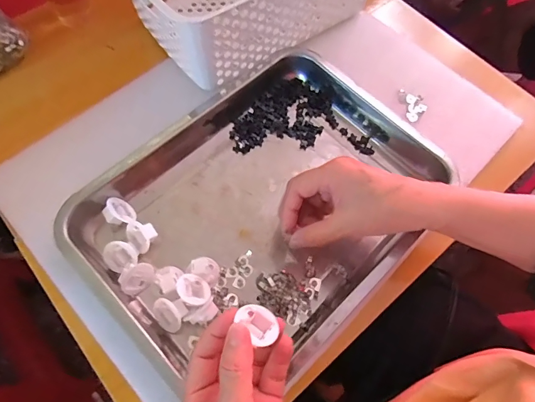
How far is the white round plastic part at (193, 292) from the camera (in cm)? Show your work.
Edges: (176, 289), (211, 290)
Actual size ~ 3.4 cm
Apparent size = sqrt((211 - 176)**2 + (290 - 289)**2) = 35 px
Focal length ~ 380 px
Distance from the camera = focal length * actual size / apparent size = 380 * 3.4 / 35 = 36.9 cm
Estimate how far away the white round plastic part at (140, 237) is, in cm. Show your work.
Edges: (127, 224), (149, 249)
Actual size ~ 3.5 cm
Apparent size = sqrt((149 - 127)**2 + (249 - 224)**2) = 33 px
Distance from the camera = focal length * actual size / apparent size = 380 * 3.5 / 33 = 40.3 cm
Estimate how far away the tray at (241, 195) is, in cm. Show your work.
Edges: (129, 331), (398, 116)
Actual size ~ 37.6 cm
Apparent size = sqrt((398 - 129)**2 + (331 - 116)**2) = 344 px
Distance from the camera = focal length * actual size / apparent size = 380 * 37.6 / 344 = 41.5 cm
